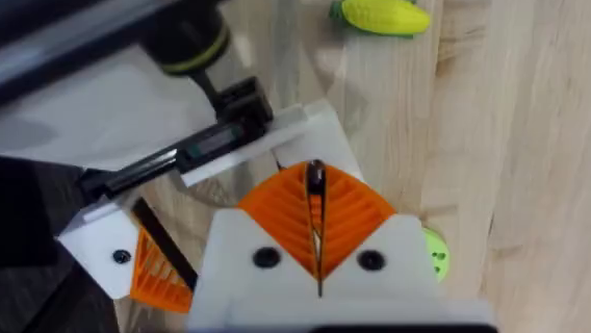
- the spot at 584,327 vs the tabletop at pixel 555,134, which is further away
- The spot at 584,327
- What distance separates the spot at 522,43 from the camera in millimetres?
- 363 mm
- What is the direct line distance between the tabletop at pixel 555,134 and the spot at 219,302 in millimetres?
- 420 mm
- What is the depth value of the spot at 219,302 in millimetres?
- 122 mm
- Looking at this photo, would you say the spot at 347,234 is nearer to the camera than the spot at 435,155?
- Yes
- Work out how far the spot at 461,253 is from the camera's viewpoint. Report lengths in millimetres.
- 451 mm
